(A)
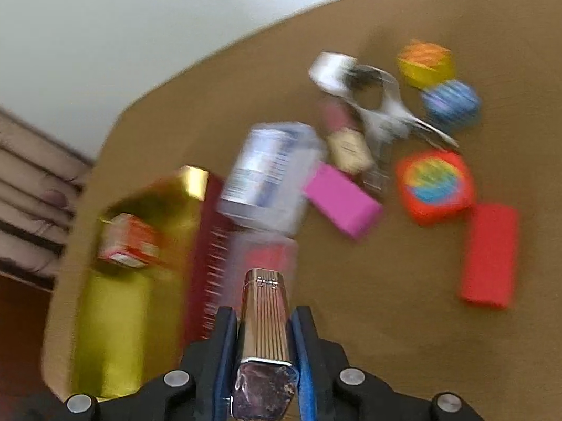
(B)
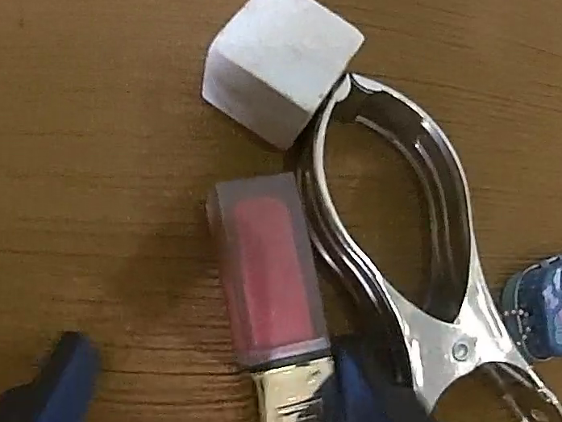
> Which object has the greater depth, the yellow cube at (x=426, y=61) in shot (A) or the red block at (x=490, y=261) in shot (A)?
the yellow cube
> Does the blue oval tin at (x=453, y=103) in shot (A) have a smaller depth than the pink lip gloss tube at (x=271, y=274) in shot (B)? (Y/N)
N
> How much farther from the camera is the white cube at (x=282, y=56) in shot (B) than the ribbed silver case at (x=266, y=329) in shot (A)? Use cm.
2.3cm
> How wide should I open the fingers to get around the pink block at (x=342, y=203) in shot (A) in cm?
roughly 3.2cm
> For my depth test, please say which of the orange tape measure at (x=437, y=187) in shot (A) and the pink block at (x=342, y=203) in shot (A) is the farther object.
the pink block
